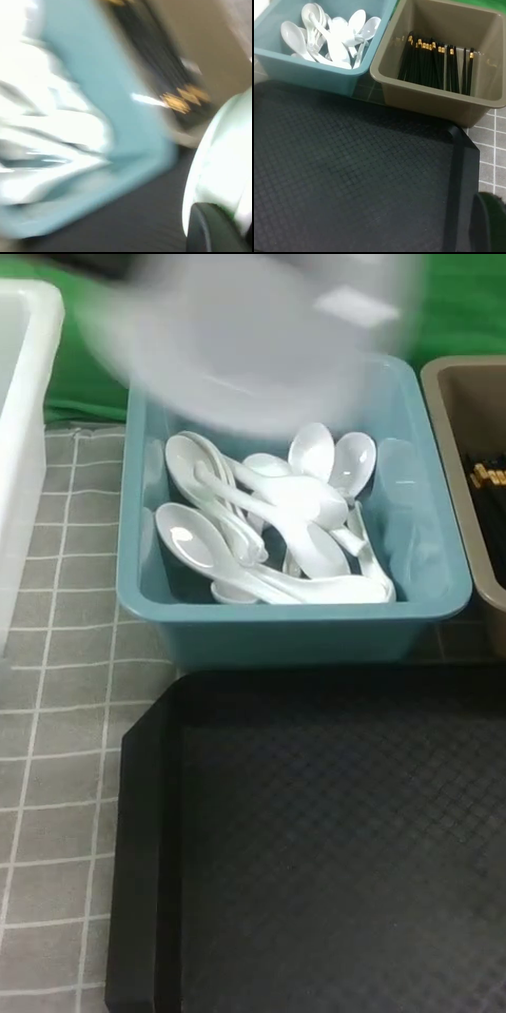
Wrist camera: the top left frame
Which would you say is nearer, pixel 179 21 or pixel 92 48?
pixel 92 48

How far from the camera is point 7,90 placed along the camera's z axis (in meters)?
0.375

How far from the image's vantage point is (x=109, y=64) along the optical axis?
1.338ft

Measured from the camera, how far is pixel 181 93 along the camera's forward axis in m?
0.552

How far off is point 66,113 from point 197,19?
28.1 cm

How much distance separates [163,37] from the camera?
22.72 inches

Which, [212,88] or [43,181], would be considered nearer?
[43,181]

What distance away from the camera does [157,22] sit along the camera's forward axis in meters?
0.580

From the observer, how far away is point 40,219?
31.4 centimetres

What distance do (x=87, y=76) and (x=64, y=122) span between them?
61 mm

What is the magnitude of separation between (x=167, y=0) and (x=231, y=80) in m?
0.160

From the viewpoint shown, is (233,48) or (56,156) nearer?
(56,156)

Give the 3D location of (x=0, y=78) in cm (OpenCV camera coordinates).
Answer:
(-13.0, -5.0, 36.6)

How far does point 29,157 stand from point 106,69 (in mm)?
131

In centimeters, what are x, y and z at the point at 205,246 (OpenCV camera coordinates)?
(1.9, 3.0, 9.1)

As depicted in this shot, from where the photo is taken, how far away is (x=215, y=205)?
11.6 cm

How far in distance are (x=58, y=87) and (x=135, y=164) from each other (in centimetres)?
12.5

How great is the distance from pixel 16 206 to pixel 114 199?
5.06 inches

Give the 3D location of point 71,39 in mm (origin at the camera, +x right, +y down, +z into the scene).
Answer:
(-65, -102, 424)

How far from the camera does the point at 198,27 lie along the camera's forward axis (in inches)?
22.71

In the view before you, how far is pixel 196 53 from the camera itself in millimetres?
590
